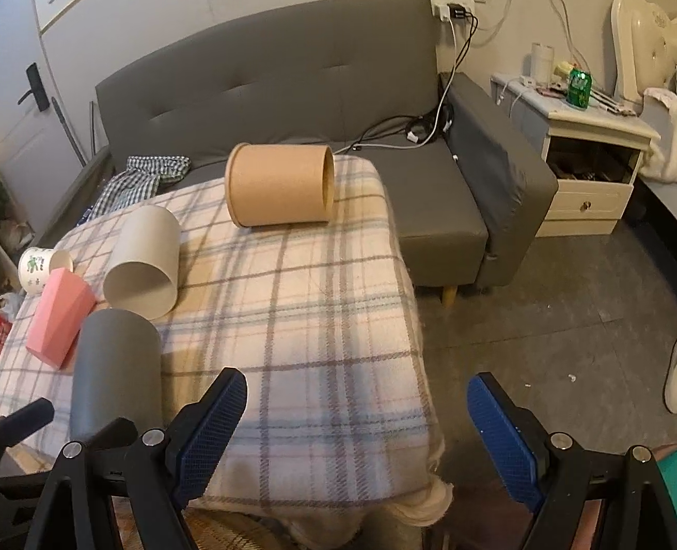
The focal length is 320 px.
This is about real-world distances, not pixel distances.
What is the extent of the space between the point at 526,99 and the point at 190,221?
2.860 ft

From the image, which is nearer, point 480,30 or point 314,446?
point 314,446

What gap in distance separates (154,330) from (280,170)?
168 millimetres

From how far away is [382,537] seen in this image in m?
0.47

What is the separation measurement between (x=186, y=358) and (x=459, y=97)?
32.41 inches

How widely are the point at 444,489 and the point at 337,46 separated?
0.97m

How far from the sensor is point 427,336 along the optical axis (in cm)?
75.5

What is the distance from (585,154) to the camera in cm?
87.9

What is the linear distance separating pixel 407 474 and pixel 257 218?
24.5 centimetres

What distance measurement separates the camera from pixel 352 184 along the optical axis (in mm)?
353

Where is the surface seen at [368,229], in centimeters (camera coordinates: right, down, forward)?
(2.8, -4.3, 29.5)

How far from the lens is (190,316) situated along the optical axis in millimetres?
257

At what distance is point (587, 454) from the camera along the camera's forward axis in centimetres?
5.3

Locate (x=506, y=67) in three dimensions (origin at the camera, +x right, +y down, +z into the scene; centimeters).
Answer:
(56.2, -72.6, 81.1)

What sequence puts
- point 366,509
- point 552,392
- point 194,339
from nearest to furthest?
point 366,509
point 194,339
point 552,392

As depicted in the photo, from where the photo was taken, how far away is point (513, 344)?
2.293 feet

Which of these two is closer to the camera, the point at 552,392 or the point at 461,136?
the point at 552,392

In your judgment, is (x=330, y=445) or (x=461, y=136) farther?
(x=461, y=136)

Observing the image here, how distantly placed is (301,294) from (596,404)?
2.540ft

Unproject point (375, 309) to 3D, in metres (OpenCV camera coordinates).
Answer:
(0.027, 0.026, 0.234)

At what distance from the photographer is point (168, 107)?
32.84 inches

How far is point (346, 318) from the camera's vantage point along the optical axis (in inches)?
9.13

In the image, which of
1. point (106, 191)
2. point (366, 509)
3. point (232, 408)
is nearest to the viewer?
point (232, 408)
